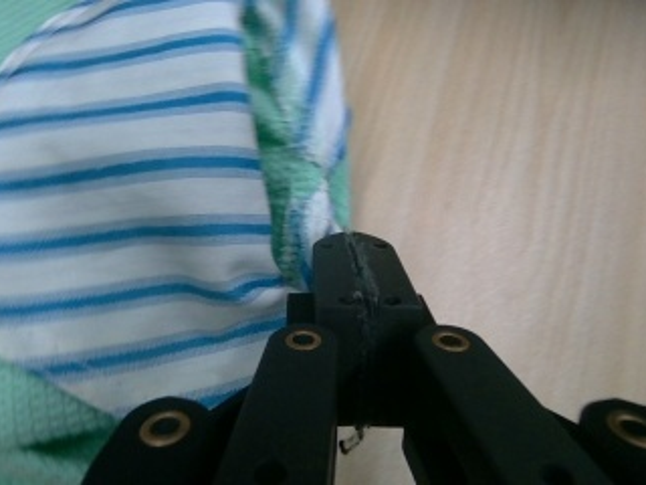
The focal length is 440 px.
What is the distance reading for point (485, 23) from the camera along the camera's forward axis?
0.559ft

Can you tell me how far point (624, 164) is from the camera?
6.19 inches

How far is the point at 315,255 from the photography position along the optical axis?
9.2cm

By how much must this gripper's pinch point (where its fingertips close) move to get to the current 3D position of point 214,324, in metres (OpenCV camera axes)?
(-0.031, 0.011, -0.015)

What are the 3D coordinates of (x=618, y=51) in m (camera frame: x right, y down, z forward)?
(0.116, -0.075, 0.174)

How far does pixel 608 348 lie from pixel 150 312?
5.24 inches

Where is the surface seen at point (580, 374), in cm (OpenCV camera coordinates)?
(7.7, 4.0, 13.2)

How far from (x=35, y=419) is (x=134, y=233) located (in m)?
0.043

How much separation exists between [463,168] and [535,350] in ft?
0.203

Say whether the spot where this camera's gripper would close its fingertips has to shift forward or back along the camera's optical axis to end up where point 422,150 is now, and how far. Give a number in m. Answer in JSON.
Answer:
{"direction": "forward", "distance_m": 0.036}

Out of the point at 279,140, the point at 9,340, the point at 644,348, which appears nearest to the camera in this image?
the point at 9,340

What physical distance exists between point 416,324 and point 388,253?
2.1 cm

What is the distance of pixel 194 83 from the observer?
0.354 ft

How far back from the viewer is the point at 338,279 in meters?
0.085

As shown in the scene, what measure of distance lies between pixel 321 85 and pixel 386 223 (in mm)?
46

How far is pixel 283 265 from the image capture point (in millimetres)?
103

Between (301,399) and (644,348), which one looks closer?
(301,399)

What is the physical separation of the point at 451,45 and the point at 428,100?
0.027 meters

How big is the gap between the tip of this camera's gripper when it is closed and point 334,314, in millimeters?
37

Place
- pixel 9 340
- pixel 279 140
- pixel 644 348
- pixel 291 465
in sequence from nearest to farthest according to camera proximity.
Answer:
pixel 291 465 < pixel 9 340 < pixel 279 140 < pixel 644 348

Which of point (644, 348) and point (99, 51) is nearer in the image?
point (99, 51)

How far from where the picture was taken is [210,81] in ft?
0.353

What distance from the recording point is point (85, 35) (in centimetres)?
11.7

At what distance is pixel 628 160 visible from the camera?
6.22 inches

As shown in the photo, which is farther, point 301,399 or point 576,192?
point 576,192

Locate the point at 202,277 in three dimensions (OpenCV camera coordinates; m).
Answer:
(-0.028, 0.008, 0.100)

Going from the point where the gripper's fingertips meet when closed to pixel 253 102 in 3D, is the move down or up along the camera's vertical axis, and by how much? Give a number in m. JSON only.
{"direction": "up", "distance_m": 0.044}
